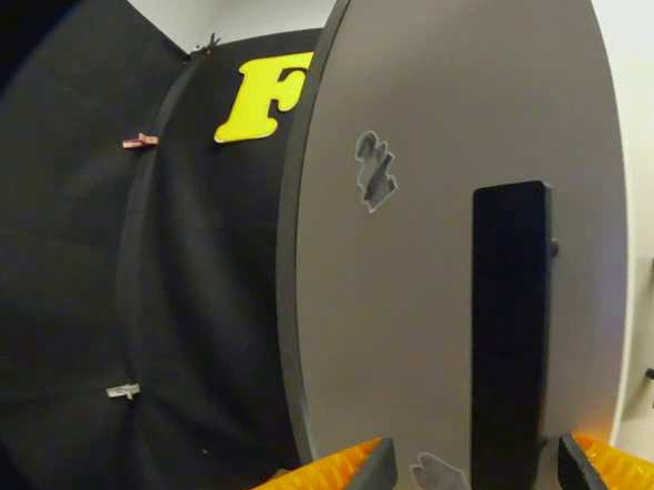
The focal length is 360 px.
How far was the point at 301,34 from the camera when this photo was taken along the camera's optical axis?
0.966 metres

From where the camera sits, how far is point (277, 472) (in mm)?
770

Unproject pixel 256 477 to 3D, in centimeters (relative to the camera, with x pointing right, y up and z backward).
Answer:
(-27.6, -67.5, -77.2)

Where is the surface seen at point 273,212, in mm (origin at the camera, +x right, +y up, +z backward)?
(-134, 87, -861)

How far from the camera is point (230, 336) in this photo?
832 mm

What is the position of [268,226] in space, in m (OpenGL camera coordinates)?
(-0.146, 0.052, -0.858)

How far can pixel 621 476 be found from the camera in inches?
2.46

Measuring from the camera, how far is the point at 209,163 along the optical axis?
90.7cm

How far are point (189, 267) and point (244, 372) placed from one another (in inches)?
12.41

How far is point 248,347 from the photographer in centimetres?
82.3

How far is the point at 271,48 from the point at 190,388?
109.7 cm

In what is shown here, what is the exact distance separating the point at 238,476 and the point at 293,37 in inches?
56.43

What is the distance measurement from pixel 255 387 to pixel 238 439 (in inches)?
7.32

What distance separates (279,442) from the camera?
779 mm

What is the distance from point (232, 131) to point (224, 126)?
38mm

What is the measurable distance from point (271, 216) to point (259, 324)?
287 millimetres

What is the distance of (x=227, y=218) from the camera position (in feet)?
2.873

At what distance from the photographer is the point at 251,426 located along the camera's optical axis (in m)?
0.793
